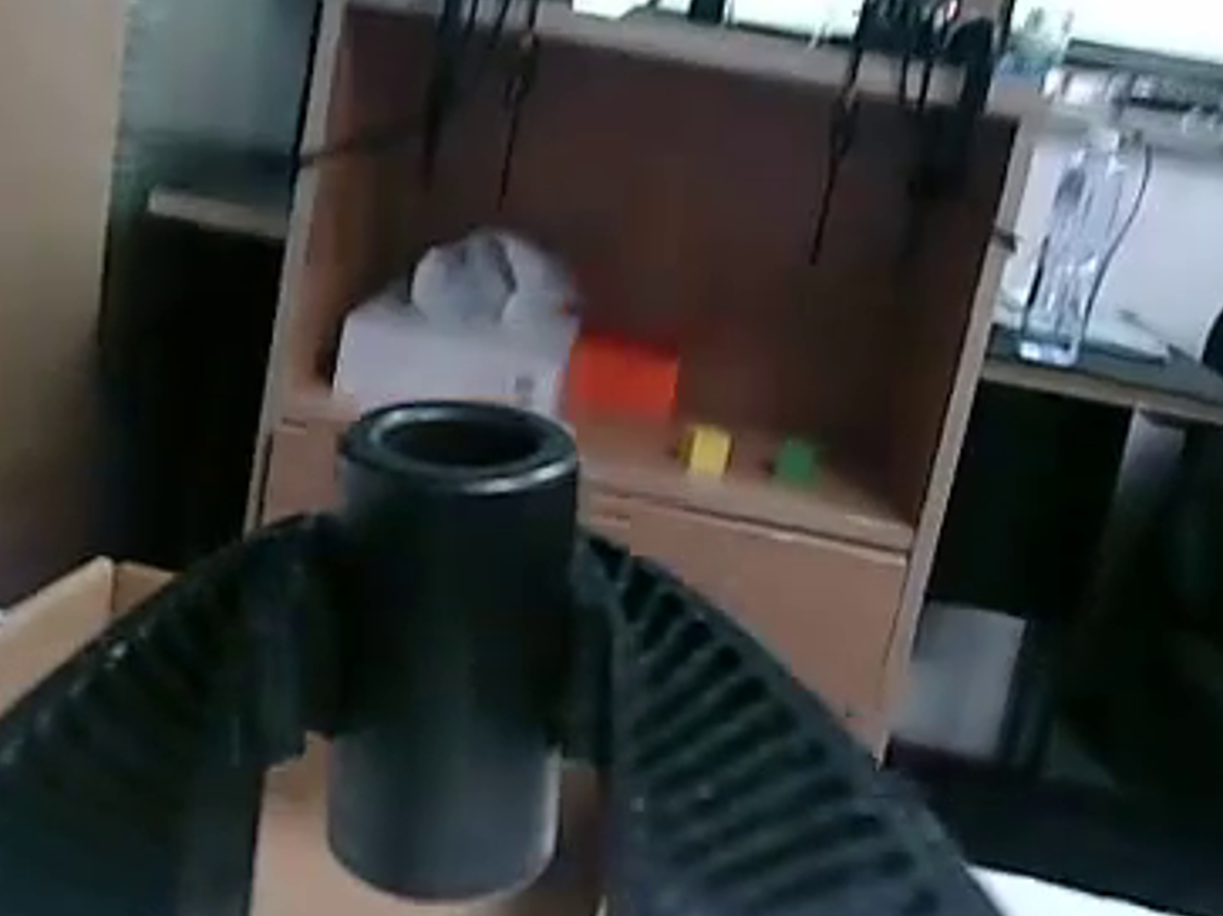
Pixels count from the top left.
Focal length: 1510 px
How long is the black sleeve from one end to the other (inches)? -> ~1.7 in
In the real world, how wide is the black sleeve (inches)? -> ~0.7 in
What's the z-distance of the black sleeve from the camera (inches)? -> ~5.0 in
